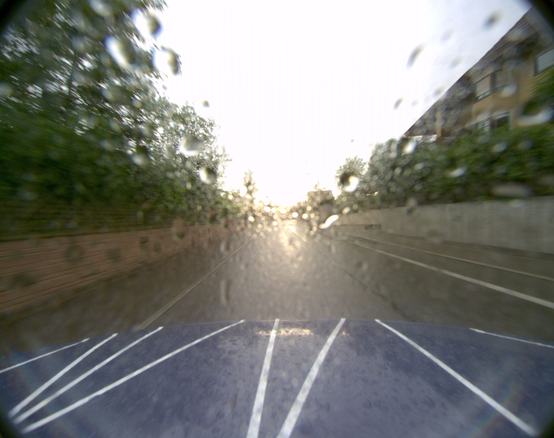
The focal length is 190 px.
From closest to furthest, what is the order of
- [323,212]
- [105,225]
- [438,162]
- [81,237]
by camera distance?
[81,237] < [105,225] < [438,162] < [323,212]

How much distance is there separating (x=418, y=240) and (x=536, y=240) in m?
4.56

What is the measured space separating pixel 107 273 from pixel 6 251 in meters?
2.08

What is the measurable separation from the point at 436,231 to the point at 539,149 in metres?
4.17

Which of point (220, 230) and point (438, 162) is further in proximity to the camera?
point (220, 230)

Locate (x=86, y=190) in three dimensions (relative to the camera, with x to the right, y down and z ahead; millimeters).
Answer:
(-4836, -759, 4896)

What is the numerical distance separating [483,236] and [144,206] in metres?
12.9

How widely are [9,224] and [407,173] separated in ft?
49.0

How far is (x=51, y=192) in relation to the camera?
464 cm

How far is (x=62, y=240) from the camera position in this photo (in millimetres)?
4168

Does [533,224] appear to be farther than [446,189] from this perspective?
No

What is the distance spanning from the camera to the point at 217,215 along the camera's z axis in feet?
54.3

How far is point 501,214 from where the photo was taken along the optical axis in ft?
21.6

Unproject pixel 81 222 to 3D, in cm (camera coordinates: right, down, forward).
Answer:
(-506, 3, 500)

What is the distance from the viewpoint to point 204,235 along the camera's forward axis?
12.1 meters

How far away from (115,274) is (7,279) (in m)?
2.21

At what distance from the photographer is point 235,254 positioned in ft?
30.5

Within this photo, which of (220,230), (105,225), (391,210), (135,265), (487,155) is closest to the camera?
(105,225)

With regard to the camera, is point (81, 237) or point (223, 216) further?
point (223, 216)

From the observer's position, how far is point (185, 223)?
10637mm

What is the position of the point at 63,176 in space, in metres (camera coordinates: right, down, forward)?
(-4.90, -1.02, 4.43)

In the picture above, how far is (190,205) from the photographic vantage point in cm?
1215

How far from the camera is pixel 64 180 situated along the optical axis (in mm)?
4485
